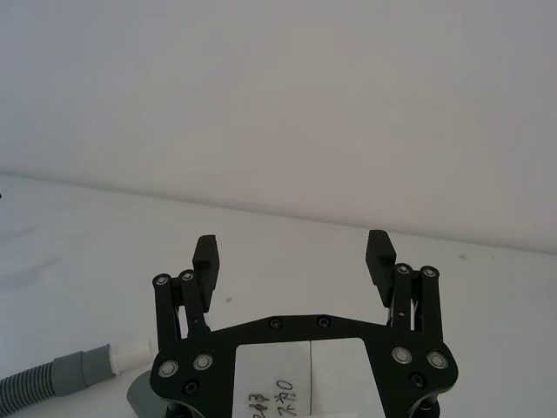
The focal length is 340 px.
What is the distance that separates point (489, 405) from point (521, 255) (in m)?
0.242

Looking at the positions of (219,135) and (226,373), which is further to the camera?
(219,135)

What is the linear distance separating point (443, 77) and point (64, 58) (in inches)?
18.17

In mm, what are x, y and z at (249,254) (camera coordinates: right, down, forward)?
(-36, 54, 405)

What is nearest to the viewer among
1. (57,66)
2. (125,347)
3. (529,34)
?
(125,347)

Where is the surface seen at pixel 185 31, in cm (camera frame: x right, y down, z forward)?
(-10.9, -20.5, 39.3)

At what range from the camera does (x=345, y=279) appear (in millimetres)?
378

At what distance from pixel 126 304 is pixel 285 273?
16.5 centimetres

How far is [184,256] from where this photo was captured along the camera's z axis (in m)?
0.396

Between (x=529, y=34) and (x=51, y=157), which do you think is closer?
(x=529, y=34)

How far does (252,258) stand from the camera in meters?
0.400

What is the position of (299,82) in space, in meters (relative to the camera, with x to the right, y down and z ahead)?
(0.023, -0.148, 0.400)

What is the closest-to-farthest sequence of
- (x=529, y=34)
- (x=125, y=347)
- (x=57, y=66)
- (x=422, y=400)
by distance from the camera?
(x=422, y=400) < (x=125, y=347) < (x=529, y=34) < (x=57, y=66)

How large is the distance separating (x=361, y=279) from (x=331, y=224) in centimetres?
10.4

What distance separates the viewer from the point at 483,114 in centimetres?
38.4

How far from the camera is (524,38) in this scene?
342 millimetres

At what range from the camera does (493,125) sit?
0.389 metres

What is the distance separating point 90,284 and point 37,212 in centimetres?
17.6

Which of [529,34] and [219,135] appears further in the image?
[219,135]

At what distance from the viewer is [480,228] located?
0.458 m

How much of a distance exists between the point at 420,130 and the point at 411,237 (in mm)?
139

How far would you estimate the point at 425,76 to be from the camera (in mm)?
374

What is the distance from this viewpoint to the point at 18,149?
528 mm
